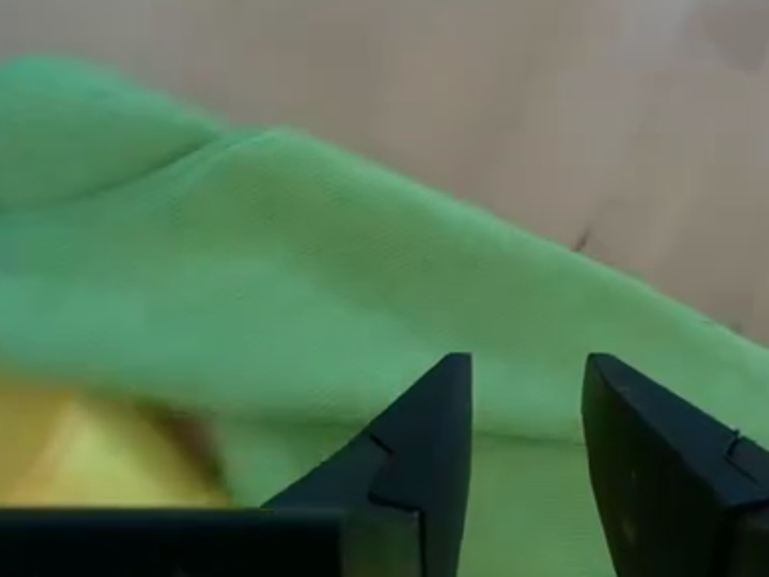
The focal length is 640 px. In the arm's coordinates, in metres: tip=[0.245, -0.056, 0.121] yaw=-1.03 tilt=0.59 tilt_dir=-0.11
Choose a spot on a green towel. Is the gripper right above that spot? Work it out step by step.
Green towel: pixel (327, 306)
Spot straight below the gripper: (381, 365)
Gap right in the image ≈ -0.016 m
Gap up in the image ≈ 0.019 m
Image right, in the arm's axes = (cos(yaw), sin(yaw)) = (cos(-1.03), sin(-1.03)) = (0.515, -0.857)
Image up, in the arm's axes = (-sin(yaw), cos(yaw)) = (0.857, 0.515)
Move = gap right × image right + gap up × image up = -0.016 × (0.515, -0.857) + 0.019 × (0.857, 0.515) = (0.008, 0.023) m
Goal = tip + move = (0.245, -0.056) + (0.008, 0.023) = (0.253, -0.033) m
Length of the move = √(0.008² + 0.023²) = 0.024 m
Lined up (within 0.02 m)? 0.024 ≥ 0.02, so no
